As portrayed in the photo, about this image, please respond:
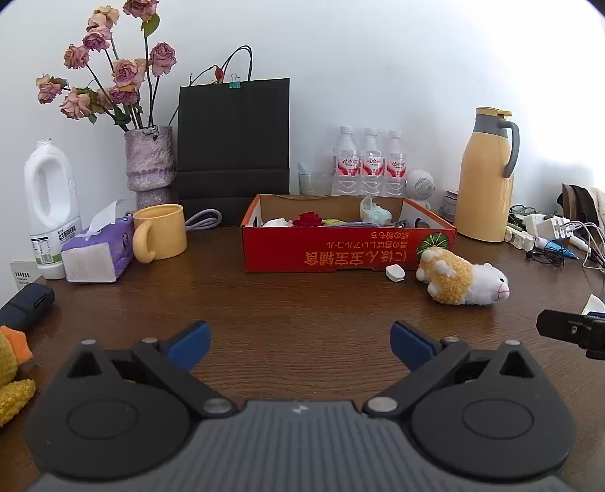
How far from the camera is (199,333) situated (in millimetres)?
120

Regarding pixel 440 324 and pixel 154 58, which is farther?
pixel 154 58

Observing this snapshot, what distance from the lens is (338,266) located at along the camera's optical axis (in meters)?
0.416

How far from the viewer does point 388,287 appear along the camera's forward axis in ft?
1.250

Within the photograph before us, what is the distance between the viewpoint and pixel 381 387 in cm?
21.8

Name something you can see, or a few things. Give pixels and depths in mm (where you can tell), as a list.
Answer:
- yellow mug (160, 231): 436 mm
- red cardboard box (340, 253): 406 mm
- yellow knitted toy (13, 374)

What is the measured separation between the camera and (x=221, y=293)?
362mm

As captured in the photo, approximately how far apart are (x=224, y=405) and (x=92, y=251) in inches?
16.00

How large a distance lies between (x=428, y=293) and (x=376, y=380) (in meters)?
0.161

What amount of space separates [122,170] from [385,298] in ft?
2.490

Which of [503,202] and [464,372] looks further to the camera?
[503,202]

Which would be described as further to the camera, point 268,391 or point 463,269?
point 463,269

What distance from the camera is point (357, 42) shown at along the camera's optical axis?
57.8 cm

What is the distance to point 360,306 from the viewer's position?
1.103 ft

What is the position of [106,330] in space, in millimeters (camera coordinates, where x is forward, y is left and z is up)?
(267, 229, -91)

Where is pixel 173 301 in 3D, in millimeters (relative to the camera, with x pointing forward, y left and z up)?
(338, 166, -61)

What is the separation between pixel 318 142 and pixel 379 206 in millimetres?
252

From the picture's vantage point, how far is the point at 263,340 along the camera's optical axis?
0.913 ft
